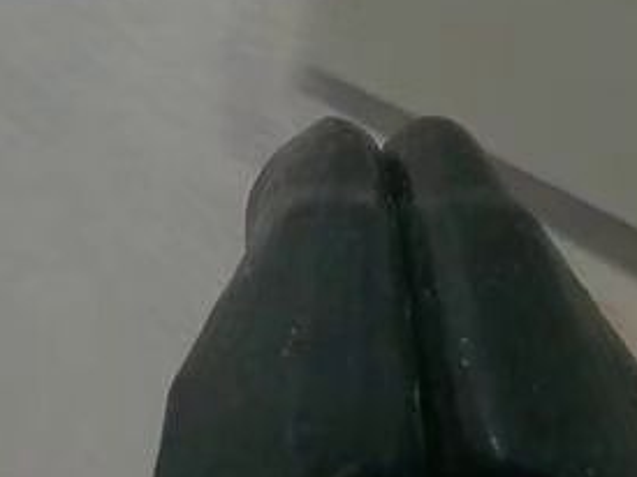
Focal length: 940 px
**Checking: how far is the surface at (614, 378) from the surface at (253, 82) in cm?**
11.0

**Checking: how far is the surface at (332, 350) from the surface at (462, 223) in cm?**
1.7

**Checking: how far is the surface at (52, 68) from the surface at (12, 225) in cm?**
5.5

